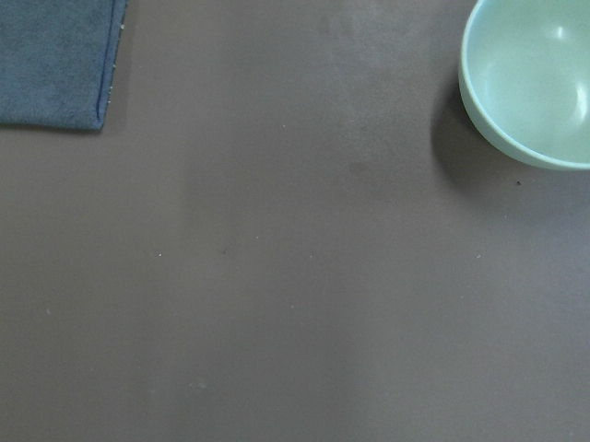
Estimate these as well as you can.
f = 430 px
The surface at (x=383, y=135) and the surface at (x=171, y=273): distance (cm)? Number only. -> 18.3
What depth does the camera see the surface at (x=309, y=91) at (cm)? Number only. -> 31.6
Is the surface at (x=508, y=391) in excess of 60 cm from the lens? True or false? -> false
